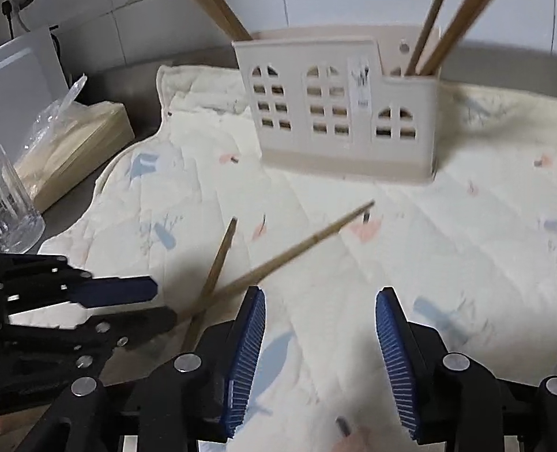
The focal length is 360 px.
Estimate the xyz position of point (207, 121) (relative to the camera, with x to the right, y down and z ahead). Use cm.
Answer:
(-10.3, -14.7, 48.1)

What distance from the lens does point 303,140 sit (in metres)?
0.35

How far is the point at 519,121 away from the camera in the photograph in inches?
12.42

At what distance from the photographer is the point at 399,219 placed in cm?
28.8

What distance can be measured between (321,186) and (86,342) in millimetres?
259

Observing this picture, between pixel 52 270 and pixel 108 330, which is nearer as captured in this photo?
pixel 108 330

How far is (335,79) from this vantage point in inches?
11.15

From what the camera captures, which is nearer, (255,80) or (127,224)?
(255,80)

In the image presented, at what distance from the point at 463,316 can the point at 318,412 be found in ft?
0.37

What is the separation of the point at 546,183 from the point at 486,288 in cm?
16.3

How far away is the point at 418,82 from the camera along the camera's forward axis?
0.26 metres

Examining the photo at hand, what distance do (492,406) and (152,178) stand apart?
0.42 metres

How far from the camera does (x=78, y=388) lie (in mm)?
70

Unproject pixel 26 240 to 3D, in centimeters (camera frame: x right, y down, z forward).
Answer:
(-33.5, 2.3, 38.4)

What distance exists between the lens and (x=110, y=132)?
20.50 inches

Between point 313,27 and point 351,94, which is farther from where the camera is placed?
point 313,27

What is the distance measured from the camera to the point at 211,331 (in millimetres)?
100

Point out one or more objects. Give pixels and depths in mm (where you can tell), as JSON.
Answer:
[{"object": "glass", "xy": [10, 214]}, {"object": "crossed chopsticks", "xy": [296, 251], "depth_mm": 282}]
